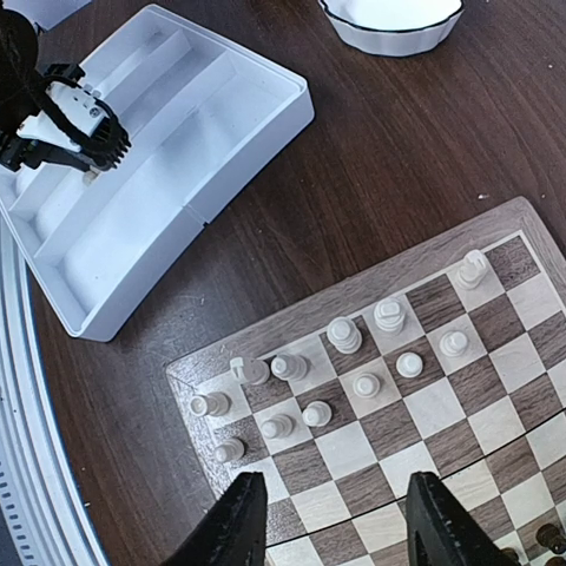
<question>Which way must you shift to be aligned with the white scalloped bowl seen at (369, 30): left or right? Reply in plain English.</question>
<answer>Going by the photo, right.</answer>
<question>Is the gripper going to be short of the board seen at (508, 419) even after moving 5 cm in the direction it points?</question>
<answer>Yes.</answer>
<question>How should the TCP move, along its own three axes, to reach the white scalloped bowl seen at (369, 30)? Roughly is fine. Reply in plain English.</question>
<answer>In the end effector's own frame, reaching the white scalloped bowl seen at (369, 30) takes a move of 3 cm to the right, 16 cm up and 29 cm forward.</answer>
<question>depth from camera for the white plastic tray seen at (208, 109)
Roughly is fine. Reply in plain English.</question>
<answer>34 cm or so.</answer>
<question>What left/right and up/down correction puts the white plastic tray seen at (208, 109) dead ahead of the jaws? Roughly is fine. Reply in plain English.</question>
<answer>12 cm to the left and 10 cm up, roughly.</answer>
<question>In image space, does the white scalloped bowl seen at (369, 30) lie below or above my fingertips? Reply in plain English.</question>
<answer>In the photo, the white scalloped bowl seen at (369, 30) is above the fingertips.</answer>
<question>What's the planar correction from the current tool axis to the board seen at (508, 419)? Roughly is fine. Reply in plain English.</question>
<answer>To center the board seen at (508, 419) on the tool axis, the gripper moves 11 cm to the right and 8 cm down.</answer>
